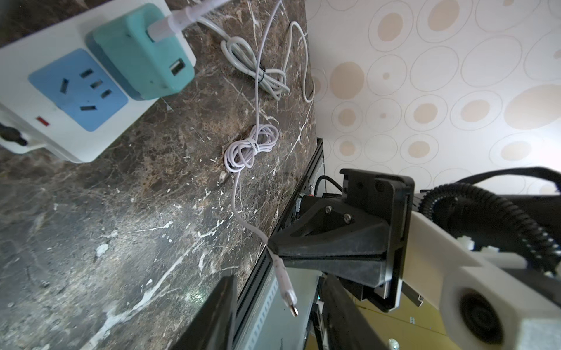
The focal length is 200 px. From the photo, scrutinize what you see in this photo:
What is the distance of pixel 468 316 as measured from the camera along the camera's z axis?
91 millimetres

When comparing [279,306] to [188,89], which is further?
[279,306]

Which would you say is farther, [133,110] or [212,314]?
[133,110]

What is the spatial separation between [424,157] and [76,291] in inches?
32.64

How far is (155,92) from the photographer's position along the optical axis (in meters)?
0.13

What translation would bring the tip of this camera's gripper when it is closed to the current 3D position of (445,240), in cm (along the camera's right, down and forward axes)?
(9.9, -1.4, 2.0)

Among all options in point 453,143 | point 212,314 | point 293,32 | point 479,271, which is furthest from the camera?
point 453,143

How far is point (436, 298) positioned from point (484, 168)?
0.73m

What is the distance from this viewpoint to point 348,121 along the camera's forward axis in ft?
2.27

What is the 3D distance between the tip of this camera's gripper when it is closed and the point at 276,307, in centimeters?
44.1

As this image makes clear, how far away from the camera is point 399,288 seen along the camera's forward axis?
0.15 m

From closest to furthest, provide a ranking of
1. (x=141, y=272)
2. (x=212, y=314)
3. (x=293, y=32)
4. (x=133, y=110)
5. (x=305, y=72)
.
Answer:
(x=212, y=314)
(x=133, y=110)
(x=141, y=272)
(x=293, y=32)
(x=305, y=72)

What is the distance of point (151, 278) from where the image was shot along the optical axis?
7.67 inches

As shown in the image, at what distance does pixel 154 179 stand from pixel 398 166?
0.76 metres

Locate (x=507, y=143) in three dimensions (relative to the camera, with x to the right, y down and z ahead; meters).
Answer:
(0.645, -0.082, 0.552)

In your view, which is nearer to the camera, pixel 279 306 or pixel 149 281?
pixel 149 281

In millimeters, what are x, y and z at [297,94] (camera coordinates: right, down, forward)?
(48, -192, 501)

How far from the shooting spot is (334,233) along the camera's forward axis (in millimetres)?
136

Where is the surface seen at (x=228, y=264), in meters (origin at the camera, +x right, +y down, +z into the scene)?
(-0.076, 0.129, 0.300)

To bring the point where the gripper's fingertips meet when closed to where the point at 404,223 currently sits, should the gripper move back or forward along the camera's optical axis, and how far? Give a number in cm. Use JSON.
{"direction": "forward", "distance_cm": 4.9}

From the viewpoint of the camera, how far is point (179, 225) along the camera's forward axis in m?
0.22

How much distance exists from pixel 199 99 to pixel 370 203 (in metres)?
0.21

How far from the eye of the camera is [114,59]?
0.12 meters

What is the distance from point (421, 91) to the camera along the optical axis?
0.57 metres

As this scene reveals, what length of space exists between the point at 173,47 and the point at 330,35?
59.8 cm

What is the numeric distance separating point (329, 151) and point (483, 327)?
2.369 feet

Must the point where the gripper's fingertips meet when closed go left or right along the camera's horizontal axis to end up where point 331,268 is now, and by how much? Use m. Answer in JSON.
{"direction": "right", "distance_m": 0.036}
